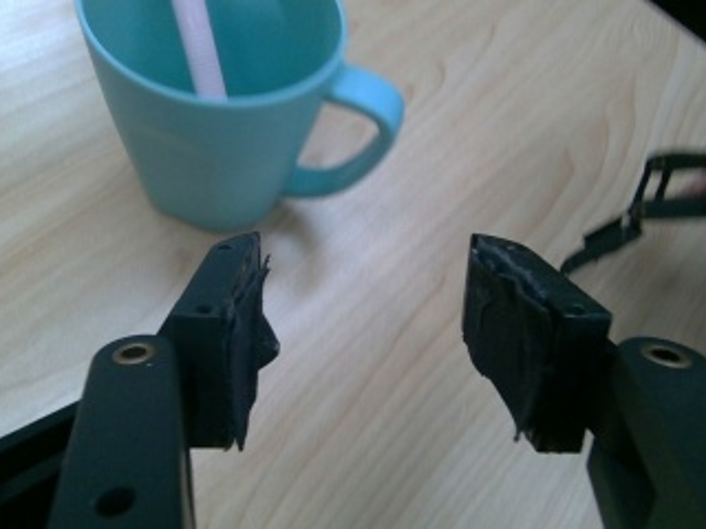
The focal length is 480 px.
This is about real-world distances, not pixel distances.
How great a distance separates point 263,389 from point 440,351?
86mm

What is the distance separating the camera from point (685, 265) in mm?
298

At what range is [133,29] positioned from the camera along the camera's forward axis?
177 millimetres

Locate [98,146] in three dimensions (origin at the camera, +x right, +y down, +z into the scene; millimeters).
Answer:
(-128, -59, 230)

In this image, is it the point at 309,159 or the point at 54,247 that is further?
the point at 309,159

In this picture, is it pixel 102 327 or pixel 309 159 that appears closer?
pixel 102 327

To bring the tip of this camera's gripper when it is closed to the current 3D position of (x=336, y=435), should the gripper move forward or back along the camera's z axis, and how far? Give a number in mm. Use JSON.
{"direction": "forward", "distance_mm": 93}

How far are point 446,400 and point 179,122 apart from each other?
0.541 ft

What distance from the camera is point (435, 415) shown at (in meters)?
0.221

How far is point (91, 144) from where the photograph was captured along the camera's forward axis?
0.753ft

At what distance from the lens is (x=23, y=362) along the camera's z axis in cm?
18.3

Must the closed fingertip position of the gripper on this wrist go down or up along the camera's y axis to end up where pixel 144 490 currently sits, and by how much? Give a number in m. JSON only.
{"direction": "down", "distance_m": 0.021}

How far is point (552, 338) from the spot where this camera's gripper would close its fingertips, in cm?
4.8

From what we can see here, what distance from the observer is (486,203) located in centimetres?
27.9

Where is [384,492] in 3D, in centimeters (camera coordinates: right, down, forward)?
(1.3, 9.6, 20.1)

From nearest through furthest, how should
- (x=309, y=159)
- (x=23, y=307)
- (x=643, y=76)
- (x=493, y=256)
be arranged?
(x=493, y=256) < (x=23, y=307) < (x=309, y=159) < (x=643, y=76)

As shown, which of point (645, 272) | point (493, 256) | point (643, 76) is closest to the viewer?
point (493, 256)

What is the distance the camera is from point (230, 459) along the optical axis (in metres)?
0.190

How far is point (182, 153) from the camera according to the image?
0.542ft

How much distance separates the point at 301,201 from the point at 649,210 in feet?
0.530

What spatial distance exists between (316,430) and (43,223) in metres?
0.154

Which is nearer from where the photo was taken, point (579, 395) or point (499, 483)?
point (579, 395)

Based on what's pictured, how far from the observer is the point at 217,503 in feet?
0.599

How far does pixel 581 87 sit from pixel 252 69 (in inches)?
9.53

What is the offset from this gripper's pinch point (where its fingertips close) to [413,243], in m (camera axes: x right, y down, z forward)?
(0.030, -0.013, 0.143)

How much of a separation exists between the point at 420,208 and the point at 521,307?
7.29 inches

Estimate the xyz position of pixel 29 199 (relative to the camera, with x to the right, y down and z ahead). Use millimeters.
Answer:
(-150, -30, 210)
